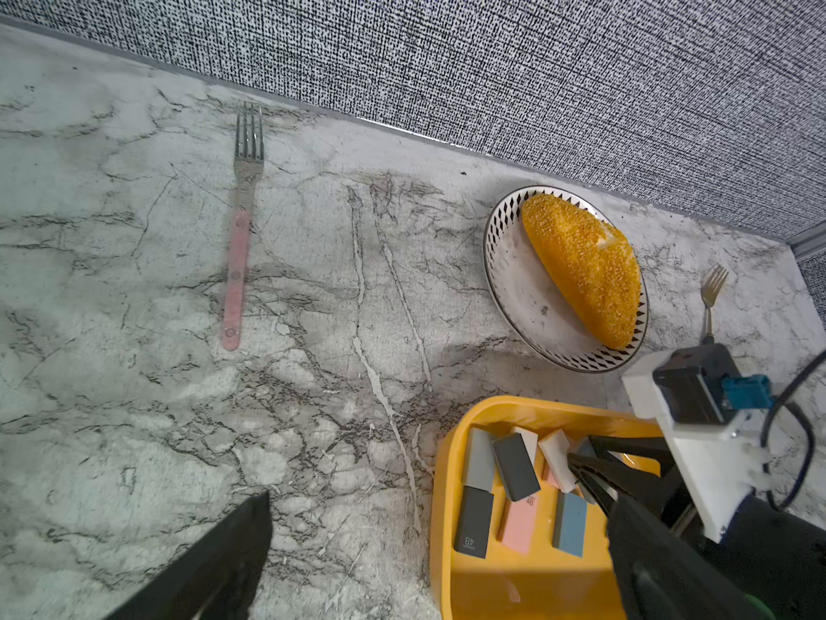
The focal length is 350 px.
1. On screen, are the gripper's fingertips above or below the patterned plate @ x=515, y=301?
below
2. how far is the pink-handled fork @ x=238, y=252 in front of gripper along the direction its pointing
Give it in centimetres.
21.5 centimetres
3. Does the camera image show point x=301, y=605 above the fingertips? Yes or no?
no
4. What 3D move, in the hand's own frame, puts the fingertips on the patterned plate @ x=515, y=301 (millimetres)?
right 86 millimetres, down 61 millimetres, forward 261 millimetres
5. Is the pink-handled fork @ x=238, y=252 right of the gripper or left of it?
left
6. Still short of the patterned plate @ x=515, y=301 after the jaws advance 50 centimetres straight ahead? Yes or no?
no
